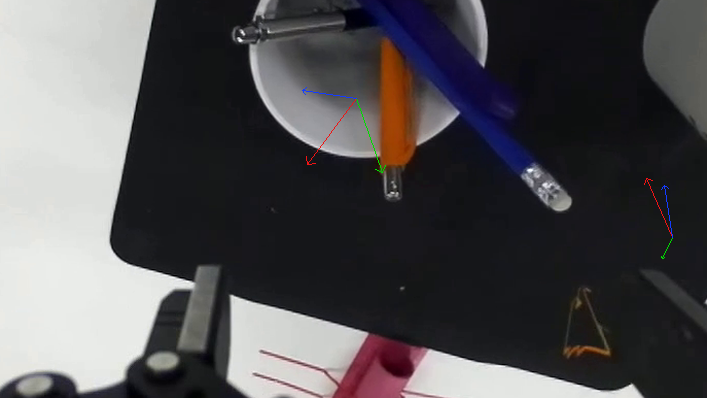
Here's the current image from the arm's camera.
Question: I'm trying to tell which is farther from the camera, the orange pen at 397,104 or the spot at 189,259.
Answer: the spot at 189,259

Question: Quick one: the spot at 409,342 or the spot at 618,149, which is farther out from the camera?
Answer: the spot at 409,342

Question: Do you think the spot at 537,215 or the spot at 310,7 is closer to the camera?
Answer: the spot at 310,7

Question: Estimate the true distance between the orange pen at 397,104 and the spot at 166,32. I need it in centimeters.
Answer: approximately 14.9 centimeters

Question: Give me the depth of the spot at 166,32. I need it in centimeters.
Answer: approximately 36.4 centimeters

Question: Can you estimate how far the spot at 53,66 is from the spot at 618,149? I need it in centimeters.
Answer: approximately 31.5 centimeters

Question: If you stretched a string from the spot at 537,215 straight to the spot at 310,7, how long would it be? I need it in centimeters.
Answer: approximately 18.5 centimeters

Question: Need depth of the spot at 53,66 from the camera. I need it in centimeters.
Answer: approximately 37.4 centimeters

